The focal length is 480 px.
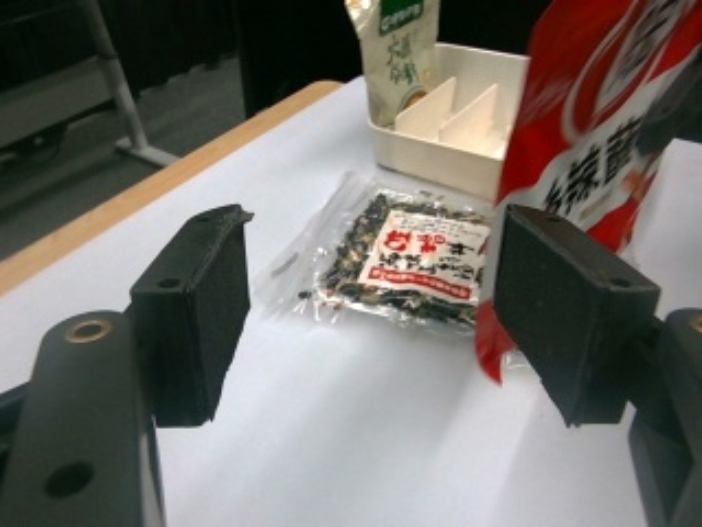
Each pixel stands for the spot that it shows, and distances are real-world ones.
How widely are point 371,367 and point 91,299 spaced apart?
0.775ft

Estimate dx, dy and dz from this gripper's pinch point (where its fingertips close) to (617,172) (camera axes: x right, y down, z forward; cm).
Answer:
(12.1, -3.8, 11.5)

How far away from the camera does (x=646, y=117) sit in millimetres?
215

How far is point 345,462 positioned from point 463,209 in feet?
0.828

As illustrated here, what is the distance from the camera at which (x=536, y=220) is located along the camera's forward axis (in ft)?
0.324

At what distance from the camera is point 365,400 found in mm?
306

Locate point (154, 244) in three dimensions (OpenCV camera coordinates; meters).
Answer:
(-0.179, -0.017, 0.432)

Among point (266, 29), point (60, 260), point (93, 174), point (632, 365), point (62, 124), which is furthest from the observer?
point (62, 124)

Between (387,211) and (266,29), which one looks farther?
(266,29)

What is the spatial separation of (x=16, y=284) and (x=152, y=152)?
5.323 ft

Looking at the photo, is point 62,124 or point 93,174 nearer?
point 93,174

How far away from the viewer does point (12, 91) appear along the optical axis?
4.900 ft

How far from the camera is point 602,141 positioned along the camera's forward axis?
202 millimetres

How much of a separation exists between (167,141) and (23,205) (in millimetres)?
606

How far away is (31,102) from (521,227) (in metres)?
1.882

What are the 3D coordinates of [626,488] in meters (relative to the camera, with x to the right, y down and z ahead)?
(0.151, 0.123, 0.260)

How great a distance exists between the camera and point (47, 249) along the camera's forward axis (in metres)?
0.452

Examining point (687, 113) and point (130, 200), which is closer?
point (687, 113)

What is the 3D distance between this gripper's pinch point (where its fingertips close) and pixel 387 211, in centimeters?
33.3

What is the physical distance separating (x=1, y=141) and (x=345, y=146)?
1.501m

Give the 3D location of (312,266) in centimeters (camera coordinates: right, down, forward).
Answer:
(-3.1, 0.3, 38.4)

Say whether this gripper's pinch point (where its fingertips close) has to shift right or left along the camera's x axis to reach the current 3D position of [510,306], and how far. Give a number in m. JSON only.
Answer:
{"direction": "right", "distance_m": 0.031}

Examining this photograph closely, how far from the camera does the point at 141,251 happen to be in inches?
16.75

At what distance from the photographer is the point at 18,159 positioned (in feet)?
6.388

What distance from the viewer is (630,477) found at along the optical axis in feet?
0.867

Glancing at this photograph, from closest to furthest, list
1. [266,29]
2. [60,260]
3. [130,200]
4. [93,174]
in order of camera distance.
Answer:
[60,260]
[130,200]
[266,29]
[93,174]

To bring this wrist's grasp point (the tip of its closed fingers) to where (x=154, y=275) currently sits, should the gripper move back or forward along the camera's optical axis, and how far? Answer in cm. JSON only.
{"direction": "back", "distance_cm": 2.9}
